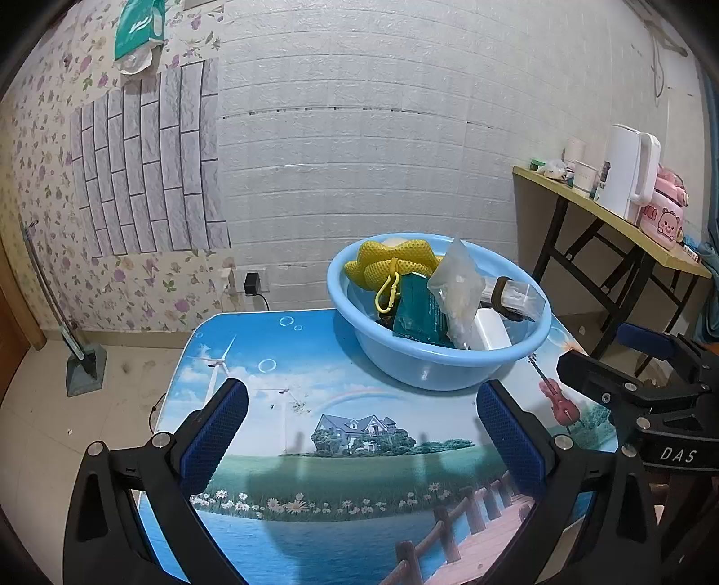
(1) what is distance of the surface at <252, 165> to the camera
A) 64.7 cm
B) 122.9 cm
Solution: A) 64.7 cm
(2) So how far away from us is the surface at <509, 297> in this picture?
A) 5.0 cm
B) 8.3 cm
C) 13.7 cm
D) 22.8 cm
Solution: D) 22.8 cm
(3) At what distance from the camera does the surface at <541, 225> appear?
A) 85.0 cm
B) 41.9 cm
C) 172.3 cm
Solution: A) 85.0 cm
